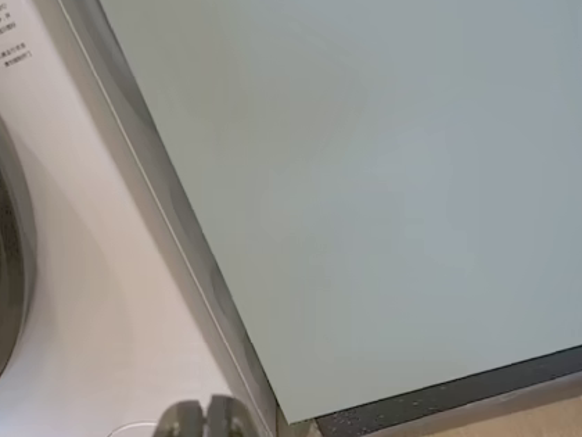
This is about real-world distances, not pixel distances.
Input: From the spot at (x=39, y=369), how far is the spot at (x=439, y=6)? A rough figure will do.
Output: About 46cm
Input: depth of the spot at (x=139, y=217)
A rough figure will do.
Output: About 54cm
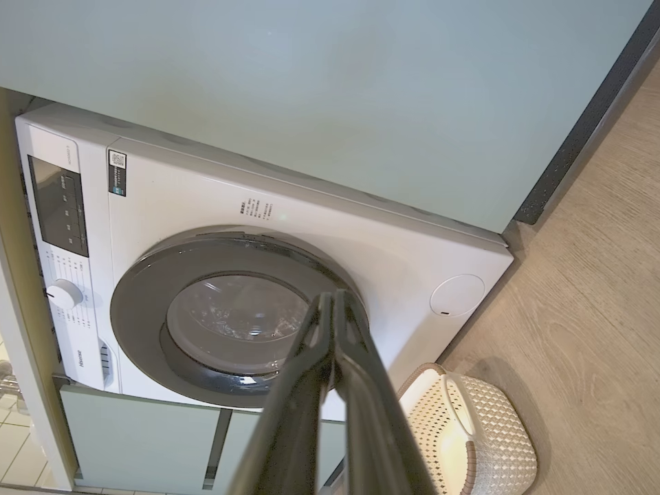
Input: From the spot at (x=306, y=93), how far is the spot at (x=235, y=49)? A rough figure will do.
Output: About 10cm
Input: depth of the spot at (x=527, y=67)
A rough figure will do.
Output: About 46cm
